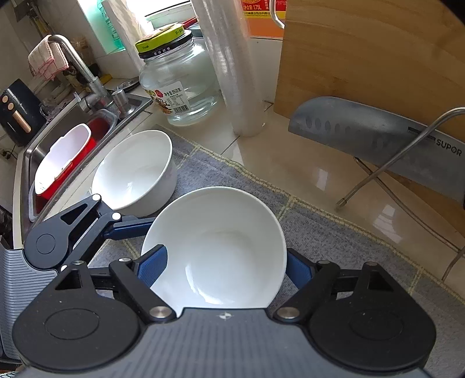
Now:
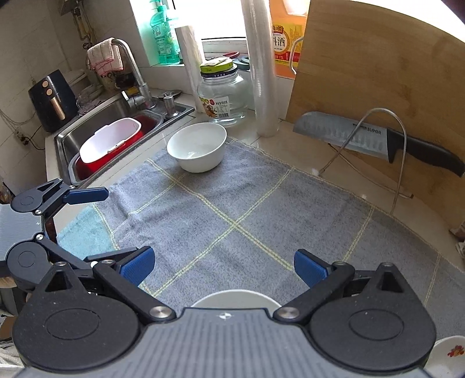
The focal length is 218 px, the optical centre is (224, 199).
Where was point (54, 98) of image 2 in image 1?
[16, 111]
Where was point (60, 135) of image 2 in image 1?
[29, 150]
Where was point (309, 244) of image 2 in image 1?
hidden
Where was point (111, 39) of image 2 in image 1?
[48, 37]
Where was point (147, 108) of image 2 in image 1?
[103, 106]
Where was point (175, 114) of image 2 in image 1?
[130, 111]
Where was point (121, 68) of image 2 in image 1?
[66, 67]
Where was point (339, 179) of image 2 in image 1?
[370, 218]
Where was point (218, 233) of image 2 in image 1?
hidden
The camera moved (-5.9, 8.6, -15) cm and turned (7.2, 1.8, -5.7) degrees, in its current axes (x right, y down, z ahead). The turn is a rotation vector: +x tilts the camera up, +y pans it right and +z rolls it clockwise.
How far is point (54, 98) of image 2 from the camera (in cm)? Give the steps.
Same point in image 1: (16, 111)
Lens distortion: too large to triangulate
Estimated depth ≈ 71.0 cm
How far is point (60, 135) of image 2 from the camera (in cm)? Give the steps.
Same point in image 1: (29, 150)
Lens distortion: too large to triangulate
Estimated depth ≈ 76.3 cm
